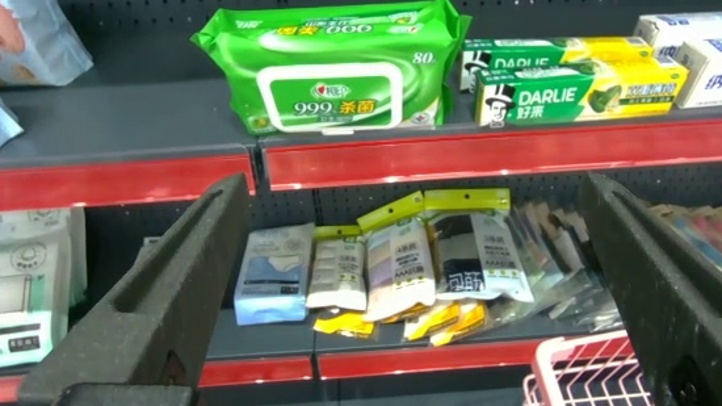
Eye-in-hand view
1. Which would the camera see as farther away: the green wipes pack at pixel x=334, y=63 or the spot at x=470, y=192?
spot at x=470, y=192
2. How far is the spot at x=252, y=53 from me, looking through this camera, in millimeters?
333
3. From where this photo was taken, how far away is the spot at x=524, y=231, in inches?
30.6
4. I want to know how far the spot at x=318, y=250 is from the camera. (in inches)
31.6
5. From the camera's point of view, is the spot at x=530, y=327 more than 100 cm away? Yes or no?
No
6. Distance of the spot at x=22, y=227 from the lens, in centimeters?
77.1
